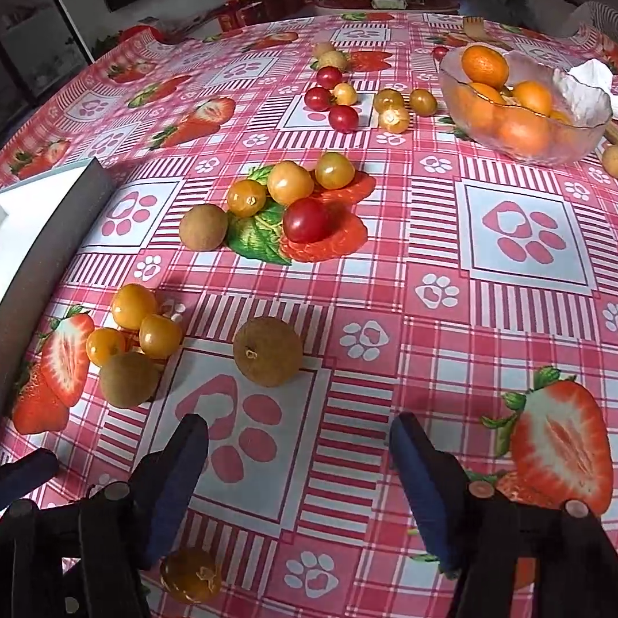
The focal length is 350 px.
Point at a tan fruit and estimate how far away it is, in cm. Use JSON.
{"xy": [266, 344], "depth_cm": 12.7}
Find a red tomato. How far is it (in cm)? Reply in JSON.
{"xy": [342, 116], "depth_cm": 20.4}
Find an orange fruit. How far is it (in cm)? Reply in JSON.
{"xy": [483, 64], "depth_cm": 16.5}
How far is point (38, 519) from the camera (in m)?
0.057
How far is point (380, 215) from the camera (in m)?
0.173
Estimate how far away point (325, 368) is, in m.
0.142
